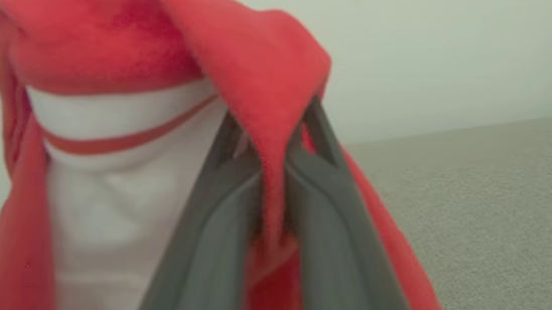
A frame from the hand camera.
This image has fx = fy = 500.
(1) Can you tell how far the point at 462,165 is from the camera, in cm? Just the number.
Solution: 52.4
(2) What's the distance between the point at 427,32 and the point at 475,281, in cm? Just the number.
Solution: 51.7
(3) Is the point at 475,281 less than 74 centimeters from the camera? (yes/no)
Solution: Yes
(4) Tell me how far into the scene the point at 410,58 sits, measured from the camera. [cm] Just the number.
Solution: 81.1
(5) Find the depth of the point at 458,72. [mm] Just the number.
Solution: 836
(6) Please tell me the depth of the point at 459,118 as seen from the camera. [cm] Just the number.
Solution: 87.0
